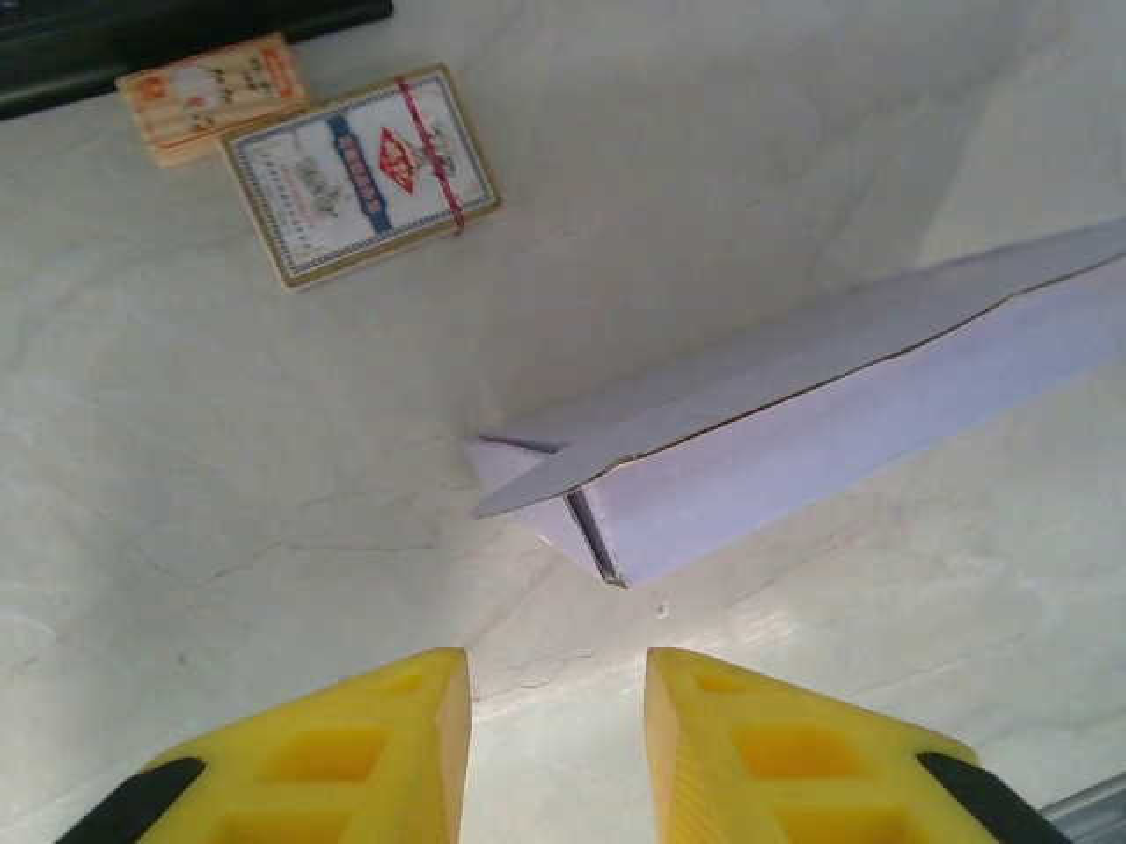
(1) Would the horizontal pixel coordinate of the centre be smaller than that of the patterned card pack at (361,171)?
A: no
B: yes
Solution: A
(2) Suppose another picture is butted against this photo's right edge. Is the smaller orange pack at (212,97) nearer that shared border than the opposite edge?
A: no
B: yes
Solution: A
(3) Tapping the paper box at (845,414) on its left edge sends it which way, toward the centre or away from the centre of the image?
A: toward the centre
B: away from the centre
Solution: B
